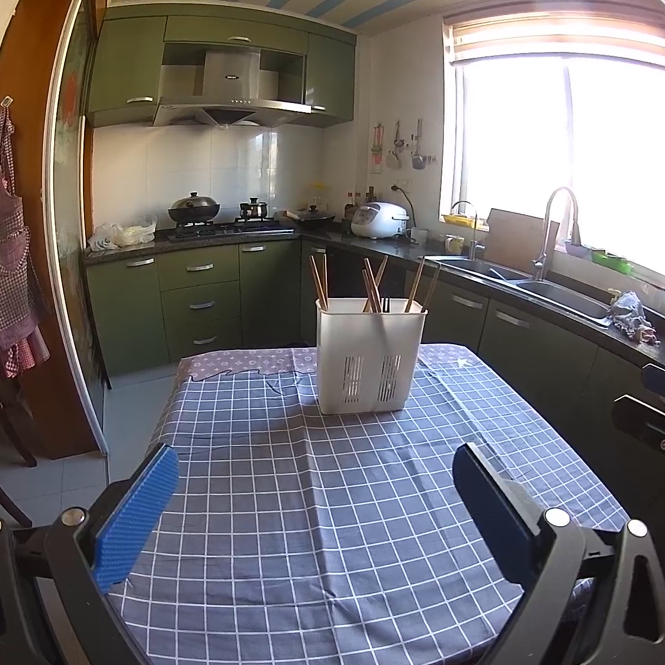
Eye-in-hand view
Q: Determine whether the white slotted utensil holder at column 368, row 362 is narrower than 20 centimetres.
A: yes
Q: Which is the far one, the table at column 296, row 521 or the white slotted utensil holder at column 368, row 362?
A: the white slotted utensil holder
